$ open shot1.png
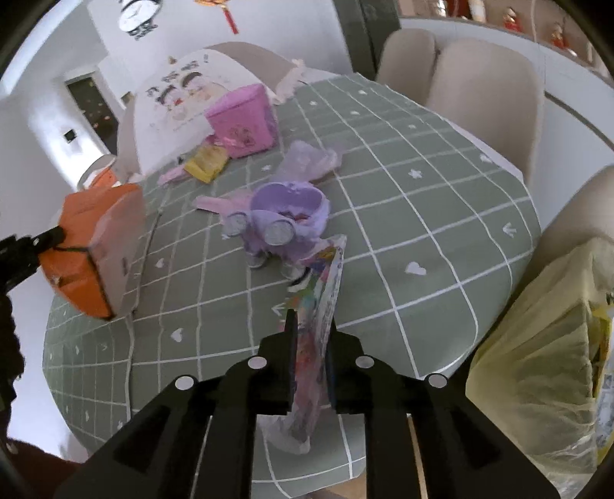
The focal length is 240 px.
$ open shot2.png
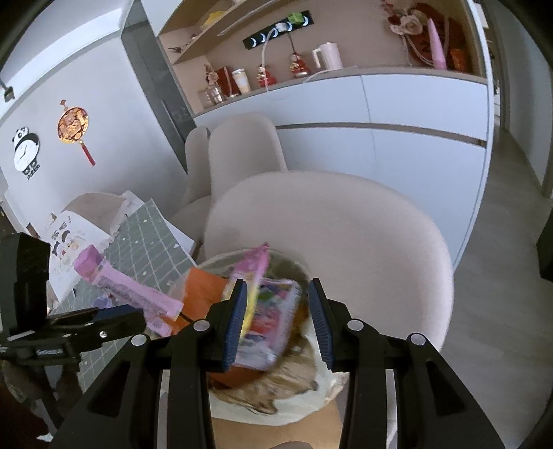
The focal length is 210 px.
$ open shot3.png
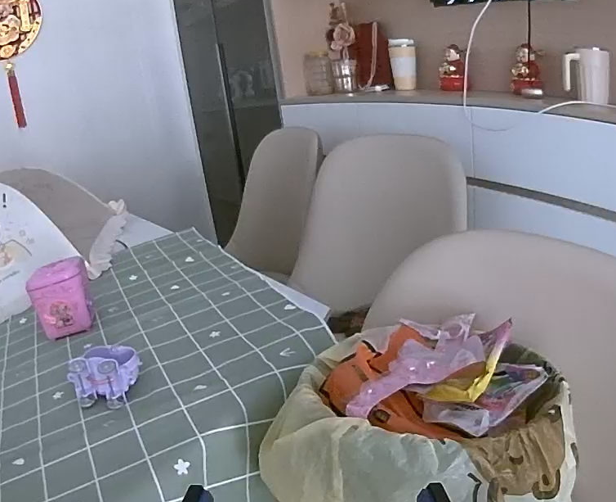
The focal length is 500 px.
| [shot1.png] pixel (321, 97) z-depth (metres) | 0.40 |
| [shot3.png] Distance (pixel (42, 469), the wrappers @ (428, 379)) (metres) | 0.35 |
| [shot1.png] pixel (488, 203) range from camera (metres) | 0.16 |
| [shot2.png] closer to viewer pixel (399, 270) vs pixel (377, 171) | pixel (399, 270) |
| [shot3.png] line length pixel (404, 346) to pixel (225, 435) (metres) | 0.18 |
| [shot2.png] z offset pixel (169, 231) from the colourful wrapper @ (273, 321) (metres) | 0.30 |
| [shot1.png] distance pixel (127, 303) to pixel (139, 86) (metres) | 0.56 |
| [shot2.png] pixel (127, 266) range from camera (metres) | 0.45 |
